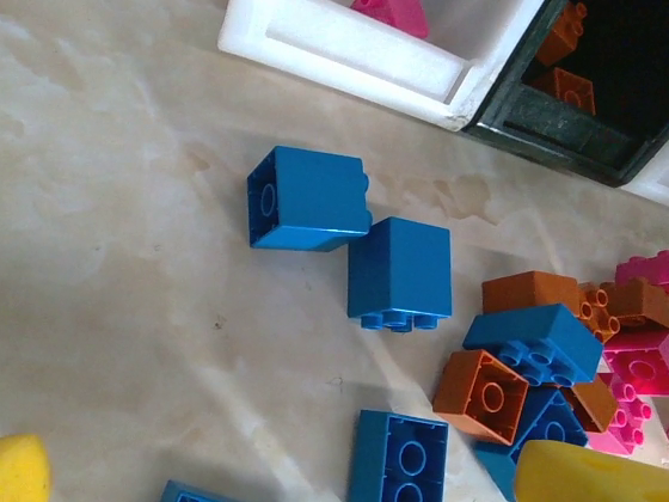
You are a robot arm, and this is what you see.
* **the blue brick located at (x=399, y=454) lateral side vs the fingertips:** right
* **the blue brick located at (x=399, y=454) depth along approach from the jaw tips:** 69 millimeters
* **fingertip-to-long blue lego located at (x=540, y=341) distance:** 151 millimeters
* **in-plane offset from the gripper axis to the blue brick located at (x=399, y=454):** right: 46 millimeters; down: 67 millimeters
